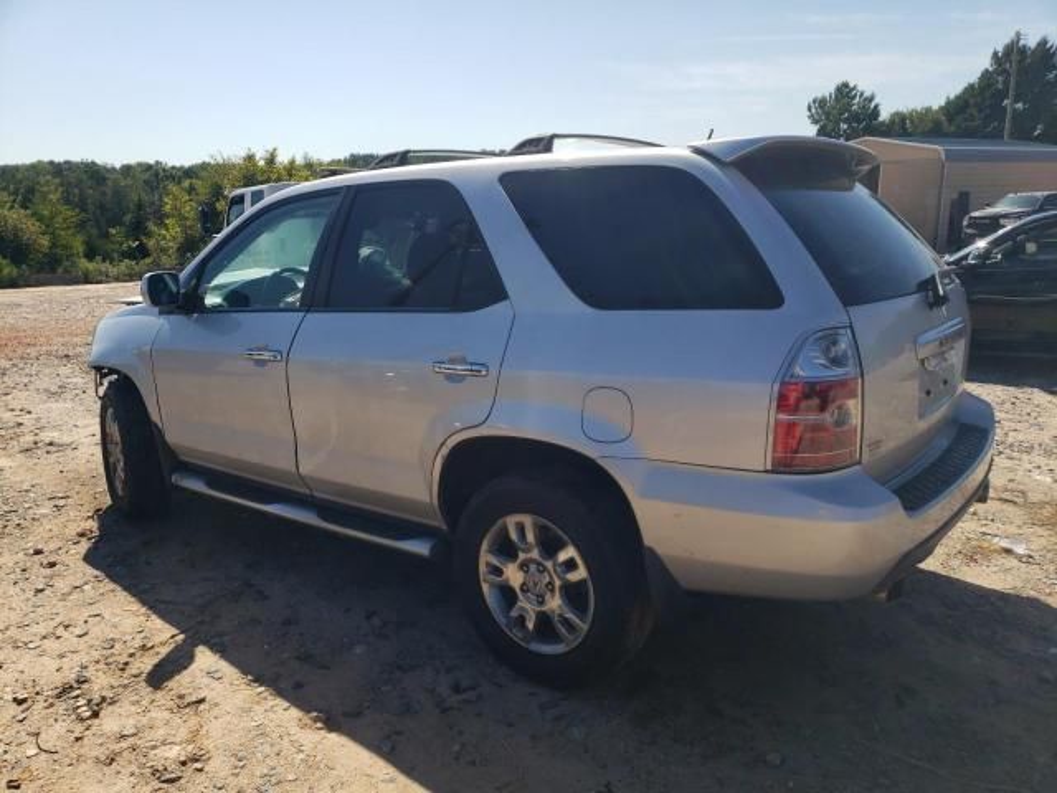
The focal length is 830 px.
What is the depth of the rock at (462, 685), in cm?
311.3
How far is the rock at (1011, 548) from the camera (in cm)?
417.2
